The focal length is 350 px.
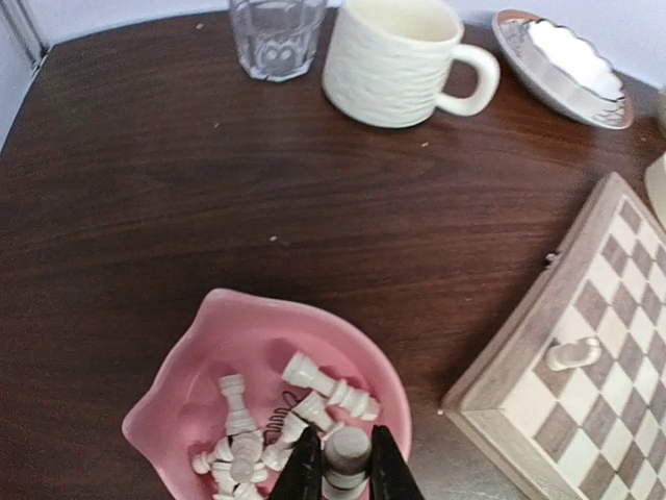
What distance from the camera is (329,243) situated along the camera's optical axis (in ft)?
0.74

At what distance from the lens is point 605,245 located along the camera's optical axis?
23.3cm

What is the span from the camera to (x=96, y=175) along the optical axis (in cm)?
22.1

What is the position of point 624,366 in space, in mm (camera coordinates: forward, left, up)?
(197, -213, -80)

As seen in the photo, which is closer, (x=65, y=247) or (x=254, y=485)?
(x=254, y=485)

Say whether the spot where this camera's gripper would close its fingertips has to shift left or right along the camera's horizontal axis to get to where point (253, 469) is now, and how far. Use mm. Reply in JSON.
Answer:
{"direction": "left", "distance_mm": 45}

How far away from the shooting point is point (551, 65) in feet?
0.89

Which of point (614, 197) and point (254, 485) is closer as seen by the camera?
point (254, 485)

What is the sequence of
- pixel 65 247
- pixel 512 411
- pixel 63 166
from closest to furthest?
pixel 512 411 < pixel 65 247 < pixel 63 166

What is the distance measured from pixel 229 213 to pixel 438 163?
0.535 ft

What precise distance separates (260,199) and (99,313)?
0.13 metres

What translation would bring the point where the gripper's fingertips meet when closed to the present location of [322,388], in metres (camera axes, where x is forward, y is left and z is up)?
(0.077, 0.012, -0.012)

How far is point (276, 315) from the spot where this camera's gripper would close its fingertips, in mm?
85

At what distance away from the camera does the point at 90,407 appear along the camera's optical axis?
167 millimetres

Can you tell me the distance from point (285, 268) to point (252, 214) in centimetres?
4.4

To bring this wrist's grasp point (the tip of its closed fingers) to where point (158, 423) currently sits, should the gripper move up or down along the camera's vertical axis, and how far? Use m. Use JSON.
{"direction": "down", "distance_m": 0.023}

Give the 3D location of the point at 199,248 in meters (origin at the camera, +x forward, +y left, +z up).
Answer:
(0.214, 0.093, 0.008)

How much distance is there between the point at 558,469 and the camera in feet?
0.55

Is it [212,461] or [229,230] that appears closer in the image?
[212,461]

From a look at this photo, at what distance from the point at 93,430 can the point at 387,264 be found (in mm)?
221

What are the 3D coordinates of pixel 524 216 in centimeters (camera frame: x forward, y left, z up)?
(25.9, -14.9, 3.6)

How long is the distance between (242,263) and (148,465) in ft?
0.46

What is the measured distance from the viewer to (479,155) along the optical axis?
274mm

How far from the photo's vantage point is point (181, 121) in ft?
0.81

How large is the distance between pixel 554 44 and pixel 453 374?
16.05 inches

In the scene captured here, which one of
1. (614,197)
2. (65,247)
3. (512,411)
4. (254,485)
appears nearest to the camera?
(254,485)

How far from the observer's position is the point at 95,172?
22.2cm
